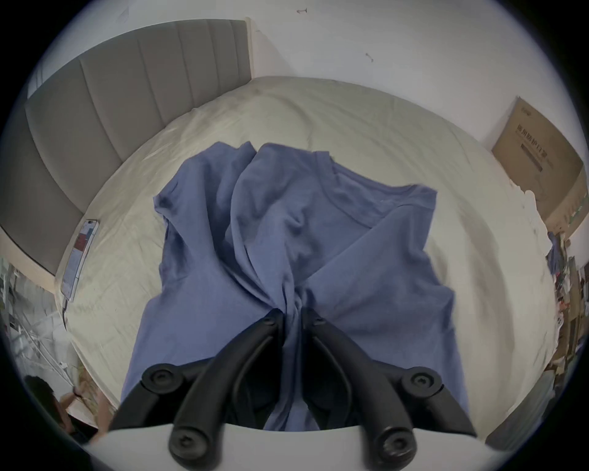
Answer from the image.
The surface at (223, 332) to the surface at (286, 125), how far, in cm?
33 cm

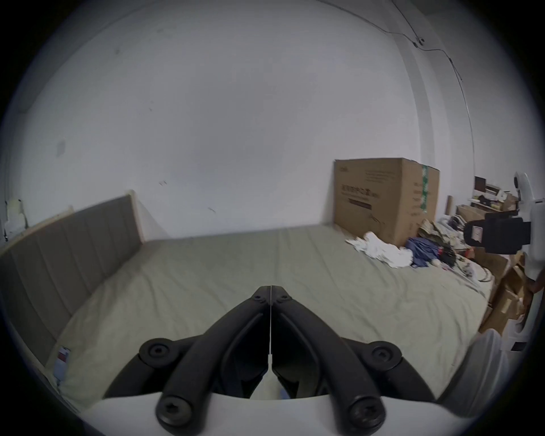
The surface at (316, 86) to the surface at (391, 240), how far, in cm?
120 cm

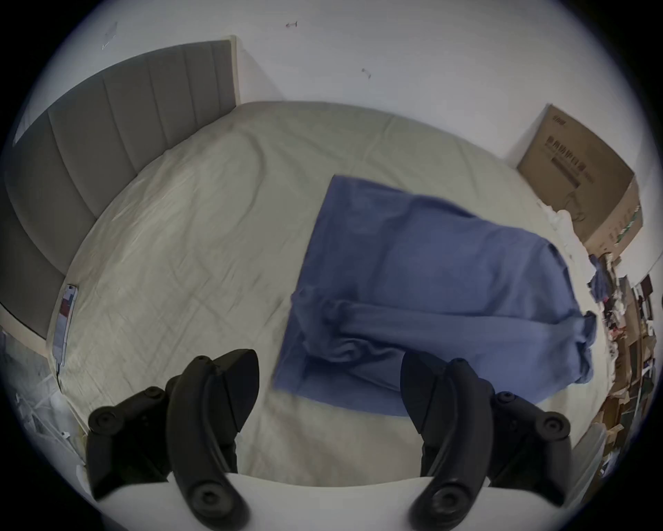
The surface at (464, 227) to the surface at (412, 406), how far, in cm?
27 cm

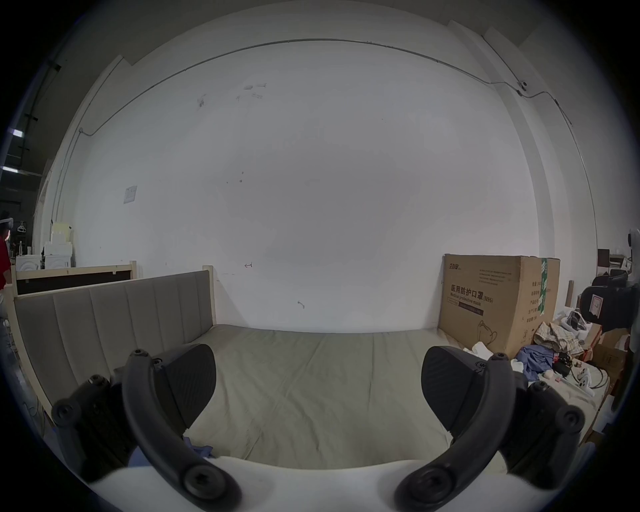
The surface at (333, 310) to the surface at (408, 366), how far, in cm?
55 cm

